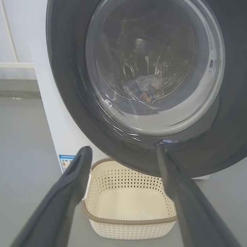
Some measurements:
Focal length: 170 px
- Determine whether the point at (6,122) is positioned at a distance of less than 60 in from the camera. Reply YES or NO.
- YES.
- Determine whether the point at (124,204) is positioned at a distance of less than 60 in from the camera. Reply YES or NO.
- YES.
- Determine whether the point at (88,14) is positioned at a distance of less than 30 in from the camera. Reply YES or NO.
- YES.
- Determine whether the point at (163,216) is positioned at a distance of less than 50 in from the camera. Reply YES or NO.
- YES.
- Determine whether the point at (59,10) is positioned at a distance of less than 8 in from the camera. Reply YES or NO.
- NO.
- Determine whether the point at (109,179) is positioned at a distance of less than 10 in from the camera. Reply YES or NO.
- NO.
